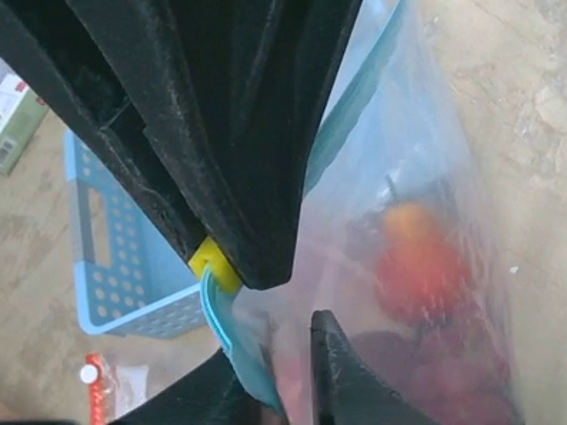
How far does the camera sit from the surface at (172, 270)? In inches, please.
Roughly 19.9 in.
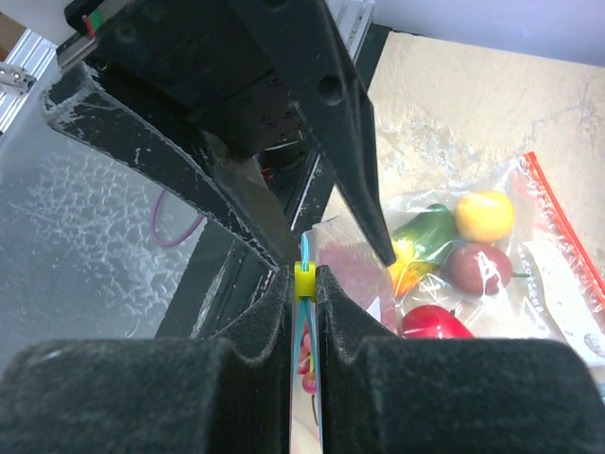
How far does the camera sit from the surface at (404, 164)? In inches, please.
Roughly 19.5 in.
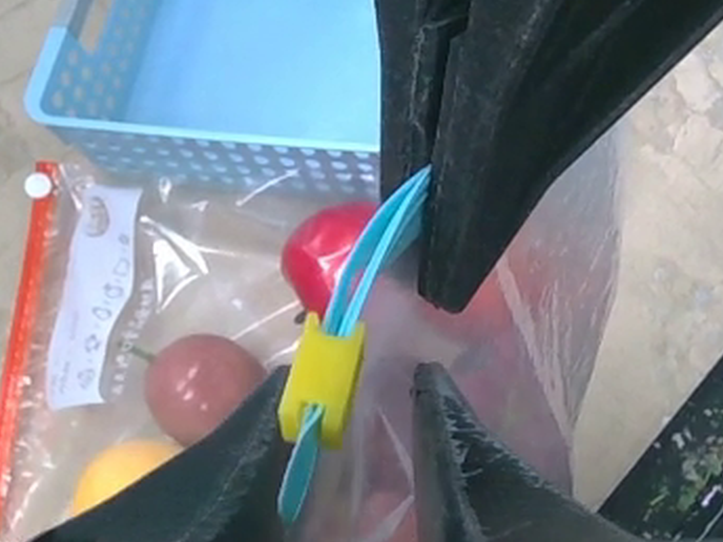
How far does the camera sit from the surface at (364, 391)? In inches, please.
Roughly 5.2 in.
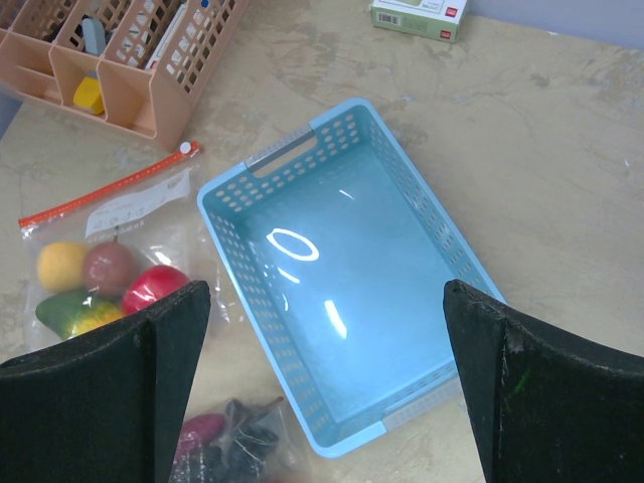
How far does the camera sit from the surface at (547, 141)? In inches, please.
Roughly 17.8 in.
